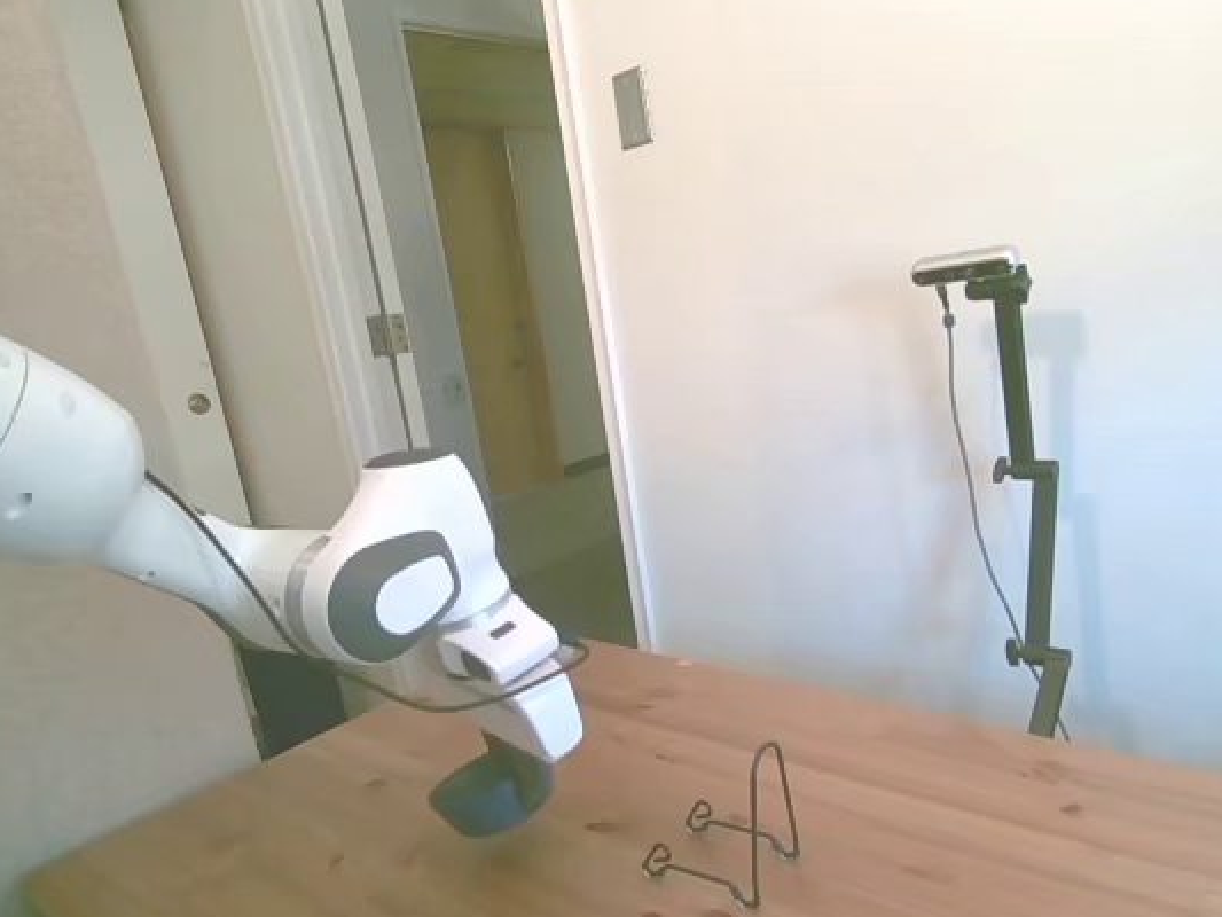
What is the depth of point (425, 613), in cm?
64.9
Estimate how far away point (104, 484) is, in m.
0.474
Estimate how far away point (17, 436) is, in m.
0.436
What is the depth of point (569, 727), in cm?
71.7
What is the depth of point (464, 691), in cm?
78.6
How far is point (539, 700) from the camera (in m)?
0.700
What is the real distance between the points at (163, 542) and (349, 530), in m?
0.120
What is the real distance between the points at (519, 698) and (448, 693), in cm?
15.2
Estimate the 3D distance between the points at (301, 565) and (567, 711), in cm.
23.0
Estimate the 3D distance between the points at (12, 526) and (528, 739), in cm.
39.2
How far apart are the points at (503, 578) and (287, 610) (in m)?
0.169
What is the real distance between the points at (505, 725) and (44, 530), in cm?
38.1
